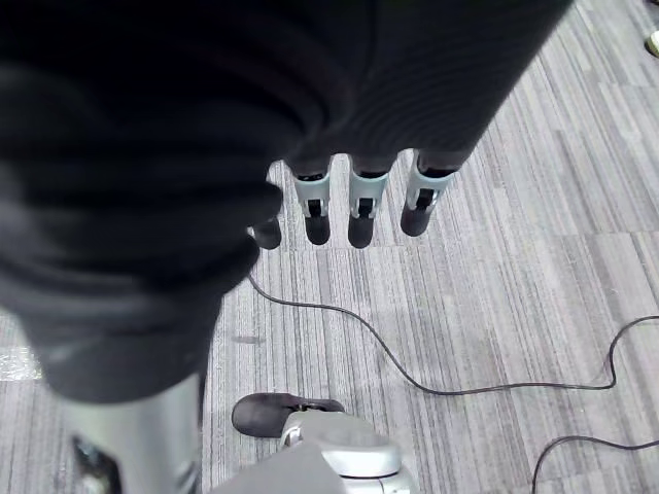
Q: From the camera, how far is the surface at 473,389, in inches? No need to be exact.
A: Maybe 25in.
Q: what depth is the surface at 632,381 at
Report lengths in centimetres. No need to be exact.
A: Estimated at 65cm.
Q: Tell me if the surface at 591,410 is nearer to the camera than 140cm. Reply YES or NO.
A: YES.
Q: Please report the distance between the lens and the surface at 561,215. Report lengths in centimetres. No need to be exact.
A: Roughly 76cm from the viewpoint.
